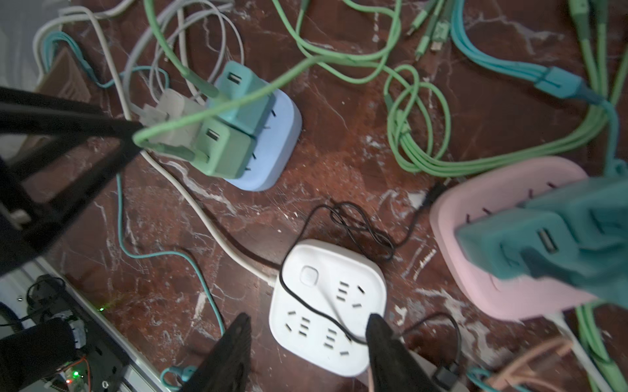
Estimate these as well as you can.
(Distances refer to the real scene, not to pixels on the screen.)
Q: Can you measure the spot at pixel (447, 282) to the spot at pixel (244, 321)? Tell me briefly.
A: Roughly 0.190 metres in a straight line.
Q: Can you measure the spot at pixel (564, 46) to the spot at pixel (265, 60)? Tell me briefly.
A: Roughly 0.258 metres in a straight line.
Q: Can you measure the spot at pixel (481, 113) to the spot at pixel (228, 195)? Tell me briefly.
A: Roughly 0.259 metres in a straight line.
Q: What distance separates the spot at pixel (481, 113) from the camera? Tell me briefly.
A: It's about 0.190 metres away.
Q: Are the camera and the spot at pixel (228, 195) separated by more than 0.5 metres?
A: no
